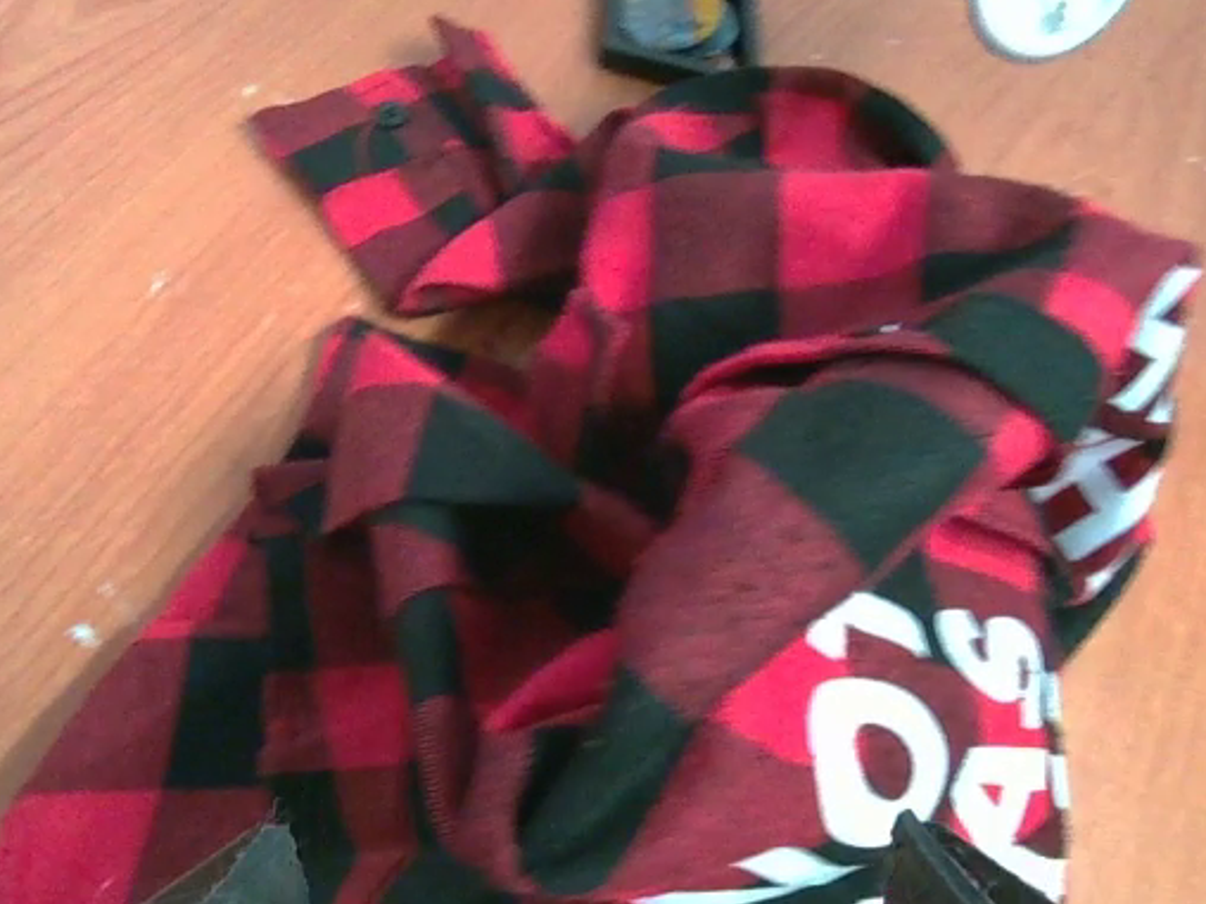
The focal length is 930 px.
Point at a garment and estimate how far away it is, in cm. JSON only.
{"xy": [490, 696], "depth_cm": 17.2}
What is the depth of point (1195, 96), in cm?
47.5
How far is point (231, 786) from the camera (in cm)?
22.0
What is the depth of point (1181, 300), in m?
0.219
